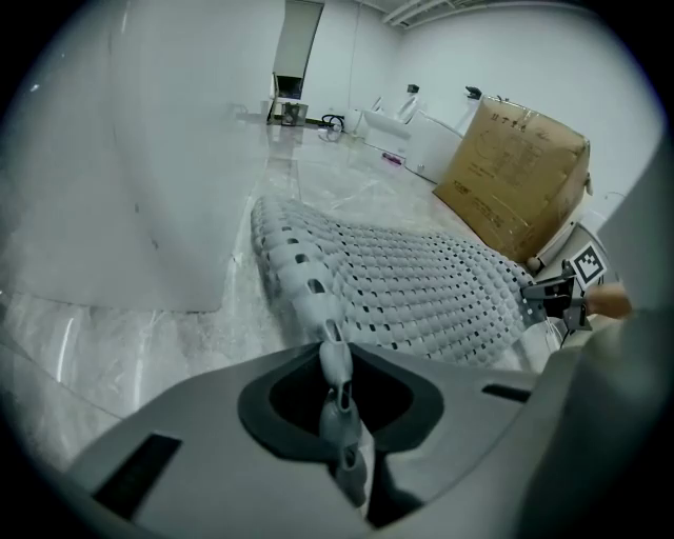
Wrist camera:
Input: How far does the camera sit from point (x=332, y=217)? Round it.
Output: 36 cm
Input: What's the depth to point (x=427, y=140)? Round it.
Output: 92 cm
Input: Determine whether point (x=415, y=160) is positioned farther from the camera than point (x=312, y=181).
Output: Yes
